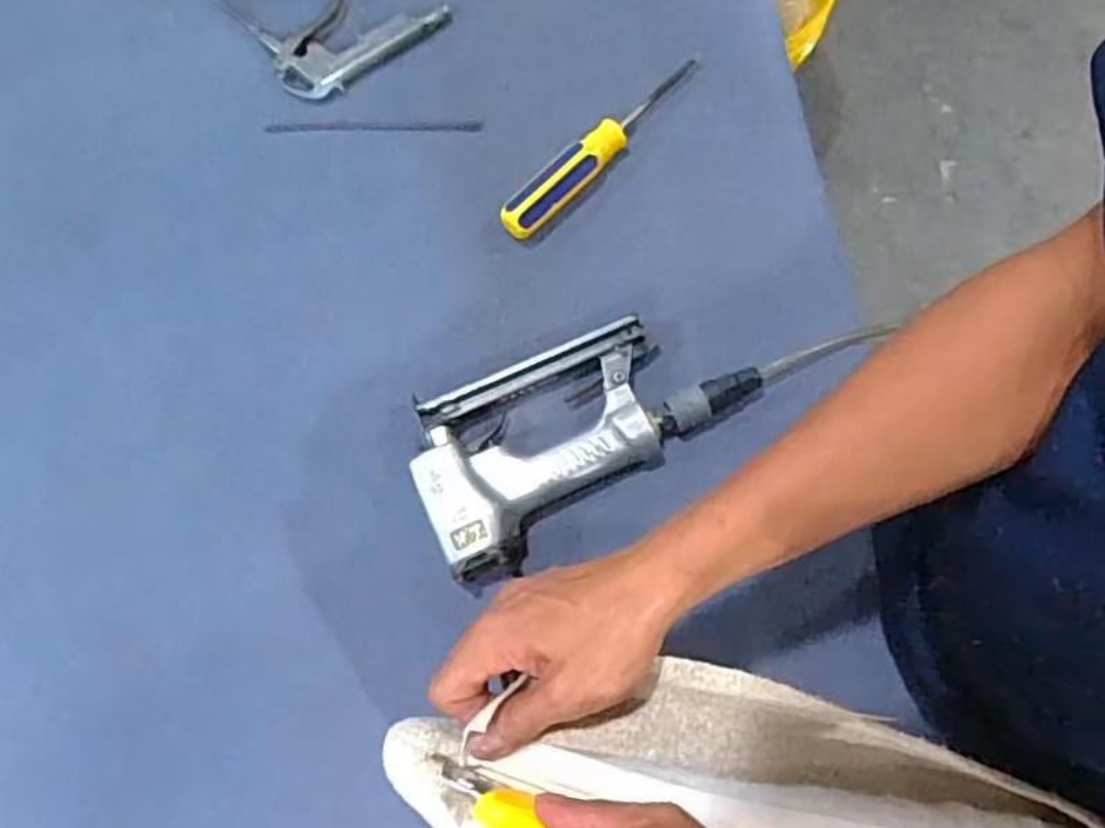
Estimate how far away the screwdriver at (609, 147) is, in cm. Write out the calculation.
Edges: (508, 232), (697, 61)
Physical span across the view ≈ 19.6 cm
Span in the image = √((697 - 508)² + (232 - 61)²) = 255 px
Focal length ≈ 800 px
Distance from the camera = focal length · physical span / span in the image = 800 · 19.6 / 255 = 61.5 cm
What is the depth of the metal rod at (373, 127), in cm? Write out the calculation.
Edges: (264, 128), (483, 127)
Physical span across the view ≈ 17.2 cm
Span in the image = √((483 - 264)² + (128 - 127)²) = 219 px
Distance from the camera = focal length · physical span / span in the image = 800 · 17.2 / 219 = 62.8 cm
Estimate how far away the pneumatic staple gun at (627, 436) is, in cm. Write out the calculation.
Edges: (427, 520), (761, 371)
Physical span across the view ≈ 26.3 cm
Span in the image = √((761 - 427)² + (520 - 371)²) = 366 px
Distance from the camera = focal length · physical span / span in the image = 800 · 26.3 / 366 = 57.5 cm
